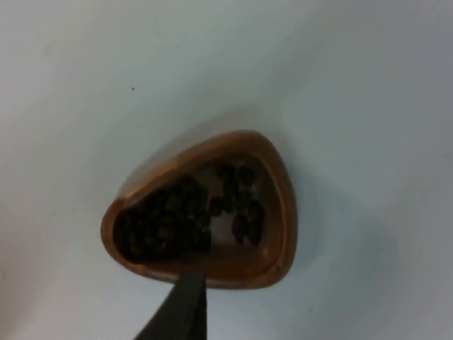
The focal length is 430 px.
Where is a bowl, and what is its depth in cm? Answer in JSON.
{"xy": [233, 265], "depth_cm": 21.7}
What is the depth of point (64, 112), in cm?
22.4
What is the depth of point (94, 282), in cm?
23.2
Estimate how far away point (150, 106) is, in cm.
22.5
